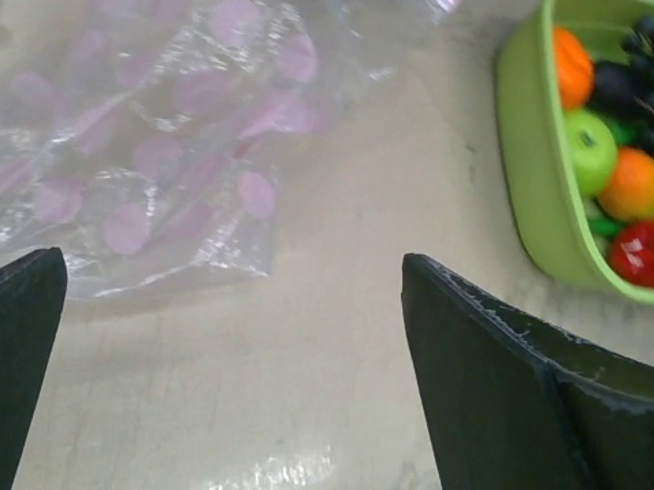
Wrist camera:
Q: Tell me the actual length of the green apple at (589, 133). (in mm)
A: 66 mm
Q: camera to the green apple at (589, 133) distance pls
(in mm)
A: 463 mm
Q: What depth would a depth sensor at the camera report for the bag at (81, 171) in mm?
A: 283 mm
